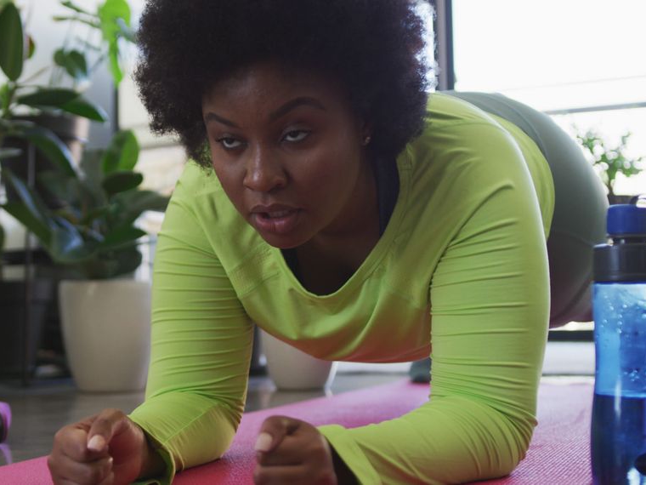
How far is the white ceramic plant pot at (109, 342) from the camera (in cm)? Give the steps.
Opposite edges: (104, 280), (104, 392)
Real span ≈ 35.3 cm
Span in pixels = 392 - 280 = 112 px
Focal length ≈ 870 px
Distance = focal length · real span / span in pixels = 870 · 35.3 / 112 = 274.2 cm
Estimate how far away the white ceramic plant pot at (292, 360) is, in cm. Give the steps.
Opposite edges: (260, 341), (334, 374)
Real span ≈ 24.6 cm
Span in pixels = √((334 - 260)² + (374 - 341)²) = 81 px
Distance = focal length · real span / span in pixels = 870 · 24.6 / 81 = 264.2 cm
